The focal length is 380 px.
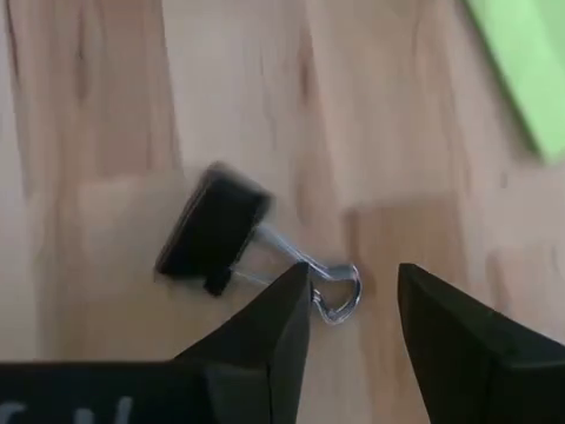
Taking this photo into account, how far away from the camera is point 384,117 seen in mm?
95

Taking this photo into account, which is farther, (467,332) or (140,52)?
(140,52)

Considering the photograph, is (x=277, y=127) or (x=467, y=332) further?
(x=277, y=127)

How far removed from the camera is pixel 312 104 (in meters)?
0.095

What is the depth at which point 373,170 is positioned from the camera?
9.5 cm

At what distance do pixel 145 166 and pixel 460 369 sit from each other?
0.080m

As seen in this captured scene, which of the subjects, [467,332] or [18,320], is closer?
[467,332]

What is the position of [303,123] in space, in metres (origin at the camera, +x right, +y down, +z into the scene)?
(0.005, -0.022, 0.095)

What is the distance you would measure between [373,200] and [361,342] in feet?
0.117

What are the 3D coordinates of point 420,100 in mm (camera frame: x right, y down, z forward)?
(36, -29, 96)

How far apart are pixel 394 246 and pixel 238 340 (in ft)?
0.161

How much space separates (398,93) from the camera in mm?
95

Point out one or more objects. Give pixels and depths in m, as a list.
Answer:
- small black binder clip (212, 230): 0.094 m

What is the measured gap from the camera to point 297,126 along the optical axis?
3.72 inches

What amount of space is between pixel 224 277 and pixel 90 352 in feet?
0.118

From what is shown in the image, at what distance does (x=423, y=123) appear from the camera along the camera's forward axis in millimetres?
96

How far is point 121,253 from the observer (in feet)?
0.307

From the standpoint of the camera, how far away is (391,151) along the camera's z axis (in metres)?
0.095
